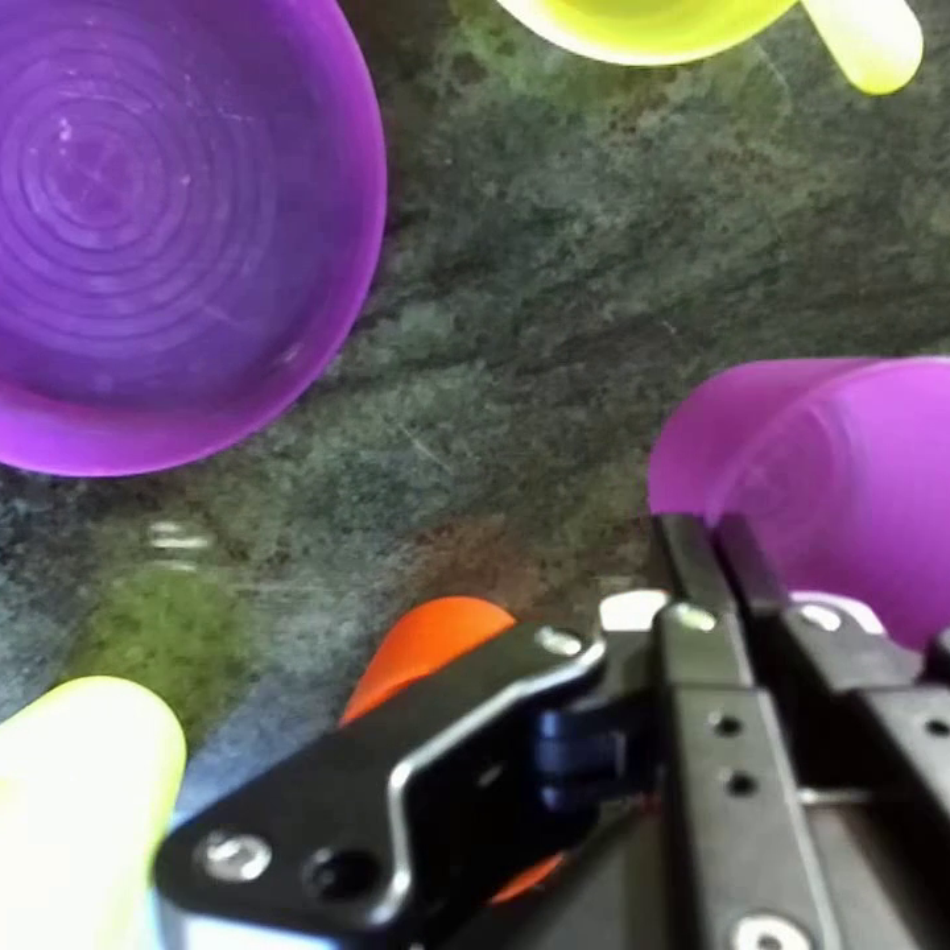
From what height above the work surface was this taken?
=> 13.0 inches.
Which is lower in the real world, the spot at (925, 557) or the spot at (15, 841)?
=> The spot at (15, 841).
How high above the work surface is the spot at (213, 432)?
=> 0.6 inches.
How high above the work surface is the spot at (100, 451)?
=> 0.6 inches.
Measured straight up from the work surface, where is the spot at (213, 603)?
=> 0.0 inches.
